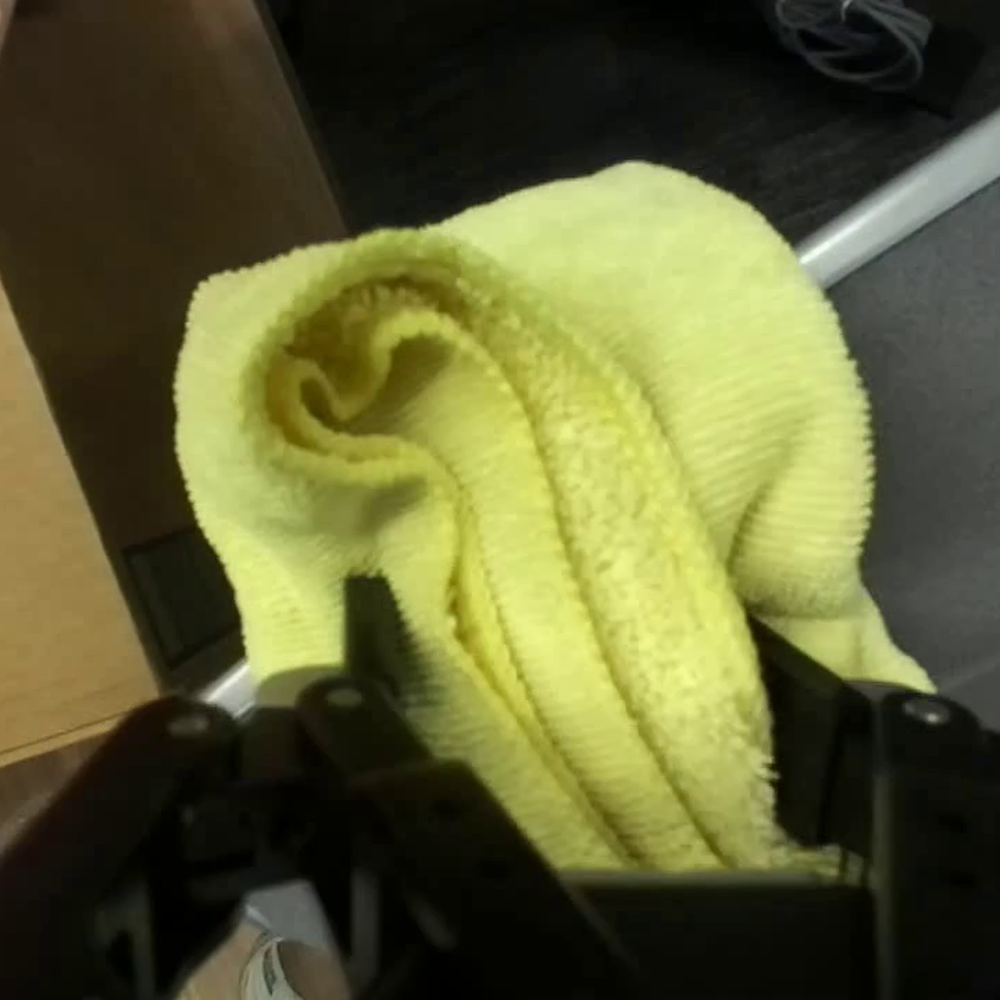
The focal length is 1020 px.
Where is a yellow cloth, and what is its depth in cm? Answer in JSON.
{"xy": [525, 411], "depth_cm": 14.2}
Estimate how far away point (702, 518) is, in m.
0.141
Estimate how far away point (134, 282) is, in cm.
36.2
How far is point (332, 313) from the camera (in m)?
0.142
